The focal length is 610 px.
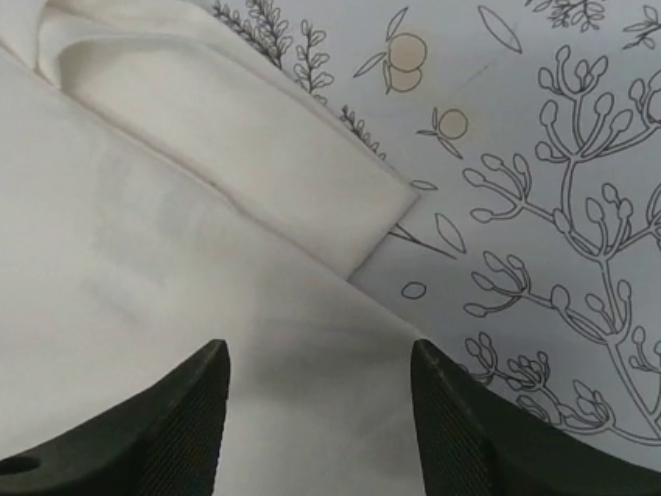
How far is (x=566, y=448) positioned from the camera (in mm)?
82

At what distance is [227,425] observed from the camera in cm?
18.0

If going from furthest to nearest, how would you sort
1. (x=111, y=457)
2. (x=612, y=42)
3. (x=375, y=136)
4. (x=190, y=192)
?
(x=190, y=192)
(x=375, y=136)
(x=612, y=42)
(x=111, y=457)

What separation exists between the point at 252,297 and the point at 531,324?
0.075 meters

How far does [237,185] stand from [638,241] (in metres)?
0.101

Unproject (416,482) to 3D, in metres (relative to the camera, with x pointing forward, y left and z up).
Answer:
(0.161, -0.023, -0.063)

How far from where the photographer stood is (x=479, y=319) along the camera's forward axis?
0.149 metres

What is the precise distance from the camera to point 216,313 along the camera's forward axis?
0.176m

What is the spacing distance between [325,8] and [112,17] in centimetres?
6.6

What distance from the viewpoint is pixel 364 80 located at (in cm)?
15.2

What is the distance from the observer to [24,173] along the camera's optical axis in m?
0.196

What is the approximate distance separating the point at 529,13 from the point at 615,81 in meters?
0.024

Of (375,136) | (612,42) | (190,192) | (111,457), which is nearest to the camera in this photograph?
(111,457)

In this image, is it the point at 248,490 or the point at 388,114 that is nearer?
the point at 388,114

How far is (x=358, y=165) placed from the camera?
15.5cm

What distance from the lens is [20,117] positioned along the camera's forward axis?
19.3 cm

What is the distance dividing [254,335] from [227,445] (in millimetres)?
37

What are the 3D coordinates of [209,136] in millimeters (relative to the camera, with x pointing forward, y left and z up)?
(170, 33, 31)

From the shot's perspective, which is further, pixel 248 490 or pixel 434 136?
pixel 248 490

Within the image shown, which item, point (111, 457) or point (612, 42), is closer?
point (111, 457)

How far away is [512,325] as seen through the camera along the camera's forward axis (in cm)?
14.7

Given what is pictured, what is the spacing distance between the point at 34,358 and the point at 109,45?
107 mm

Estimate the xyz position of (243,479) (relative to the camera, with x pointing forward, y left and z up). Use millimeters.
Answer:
(181, 26, -70)
